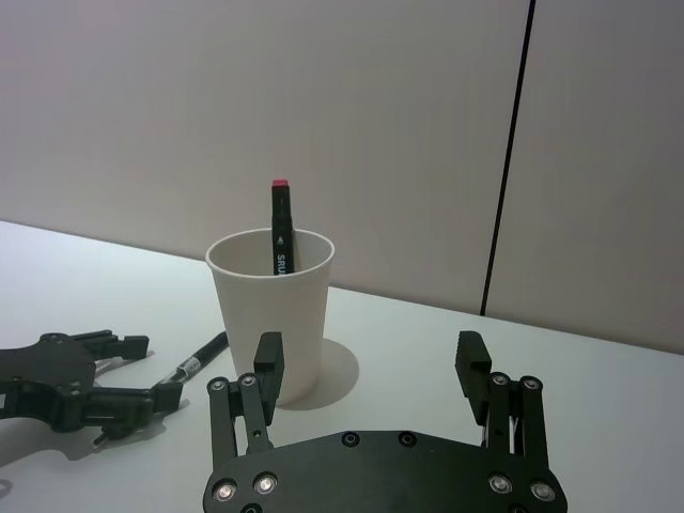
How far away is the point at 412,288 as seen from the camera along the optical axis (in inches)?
17.83

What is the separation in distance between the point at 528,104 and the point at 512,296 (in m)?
0.181

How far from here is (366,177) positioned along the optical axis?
423mm

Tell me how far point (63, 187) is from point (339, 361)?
19.43 inches

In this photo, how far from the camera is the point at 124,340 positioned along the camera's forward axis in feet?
1.133

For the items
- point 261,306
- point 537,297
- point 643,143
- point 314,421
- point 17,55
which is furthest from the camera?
point 17,55

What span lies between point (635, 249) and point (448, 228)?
160 mm

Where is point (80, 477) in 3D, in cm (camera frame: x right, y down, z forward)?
(-16.0, 13.4, 25.2)

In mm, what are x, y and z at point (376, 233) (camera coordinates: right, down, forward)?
(34, -24, 443)

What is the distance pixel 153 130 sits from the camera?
0.497 m

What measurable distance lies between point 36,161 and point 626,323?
75.2cm

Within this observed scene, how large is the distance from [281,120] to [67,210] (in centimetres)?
38.6

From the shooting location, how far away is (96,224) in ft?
1.956

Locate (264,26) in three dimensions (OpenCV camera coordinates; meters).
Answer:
(-0.077, -0.222, 0.401)

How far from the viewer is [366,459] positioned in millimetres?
113

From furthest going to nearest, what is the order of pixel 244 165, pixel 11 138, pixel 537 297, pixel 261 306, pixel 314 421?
pixel 11 138 > pixel 244 165 > pixel 537 297 > pixel 314 421 > pixel 261 306

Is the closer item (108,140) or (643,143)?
(643,143)

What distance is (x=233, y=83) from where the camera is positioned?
43.6cm

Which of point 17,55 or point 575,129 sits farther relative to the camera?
point 17,55

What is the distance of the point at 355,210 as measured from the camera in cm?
44.2

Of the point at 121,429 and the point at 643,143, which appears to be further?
the point at 643,143

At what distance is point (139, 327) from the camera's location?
40.1cm

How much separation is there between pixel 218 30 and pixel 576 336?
1.521 feet
